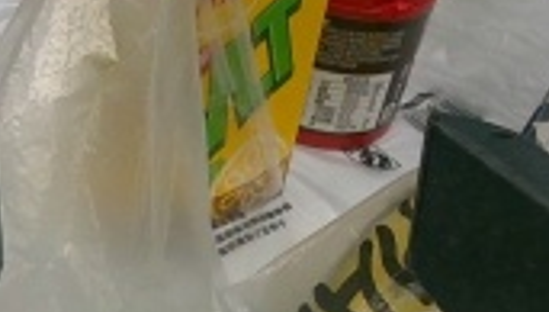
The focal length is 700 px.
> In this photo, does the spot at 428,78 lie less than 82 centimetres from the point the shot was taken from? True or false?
true
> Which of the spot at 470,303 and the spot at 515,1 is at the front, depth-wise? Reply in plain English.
In this photo, of the spot at 470,303 and the spot at 515,1, the one closer to the camera is the spot at 470,303.
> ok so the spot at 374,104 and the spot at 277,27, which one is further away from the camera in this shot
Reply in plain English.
Of the spot at 374,104 and the spot at 277,27, the more remote from the camera is the spot at 374,104.
